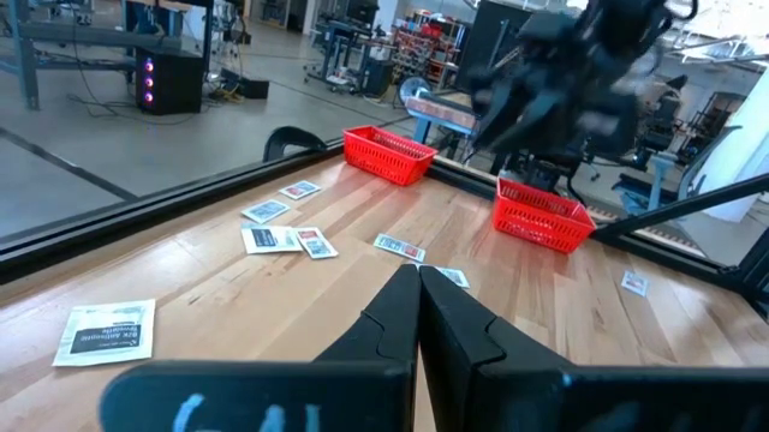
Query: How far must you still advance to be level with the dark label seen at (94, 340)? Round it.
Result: 4 inches.
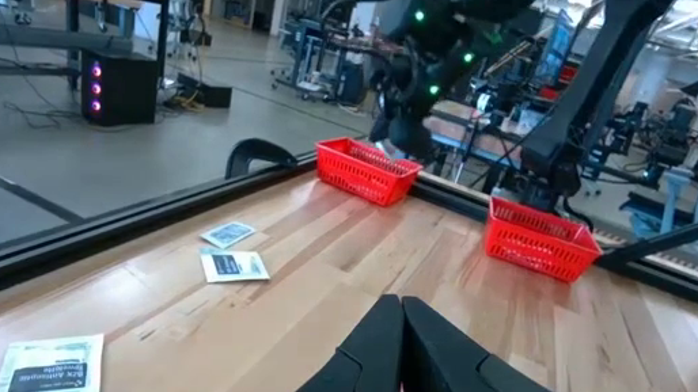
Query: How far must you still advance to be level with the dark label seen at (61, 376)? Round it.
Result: 5 inches.
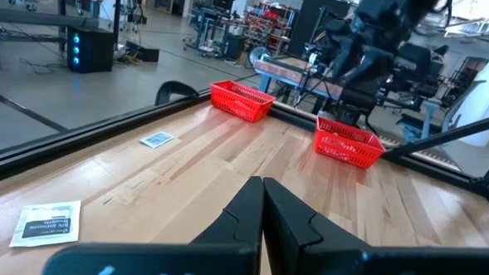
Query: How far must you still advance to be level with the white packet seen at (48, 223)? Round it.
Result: 5 inches.
